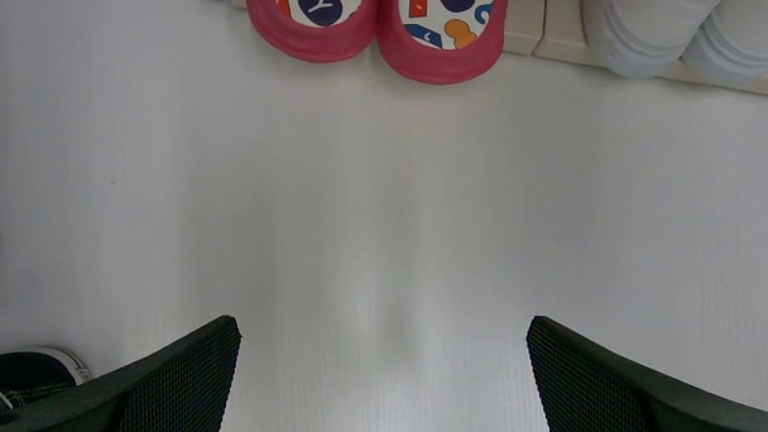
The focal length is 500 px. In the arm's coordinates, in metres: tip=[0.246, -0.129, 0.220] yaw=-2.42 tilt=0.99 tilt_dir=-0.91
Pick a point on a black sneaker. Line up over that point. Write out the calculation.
Black sneaker: at (23, 377)
Going straight down, the gripper lands at: (358, 326)
Offset right in the picture: about -0.197 m
Offset up in the picture: about -0.030 m
Picture right, in the arm's axes = (cos(yaw), sin(yaw)) = (cos(-2.42), sin(-2.42)) = (-0.751, -0.661)
Picture up, in the arm's axes = (-sin(yaw), cos(yaw)) = (0.661, -0.751)
Move = offset right * picture right + offset up * picture up = -0.197 * (-0.751, -0.661) + (-0.030) * (0.661, -0.751) = (0.128, 0.153) m
New position = tip + move = (0.246, -0.129) + (0.128, 0.153) = (0.374, 0.024) m
Length of the move = sqrt(0.128^2 + 0.153^2) = 0.199 m
Lined up to begin with (within 0.02 m)? 0.199 >= 0.02, so no
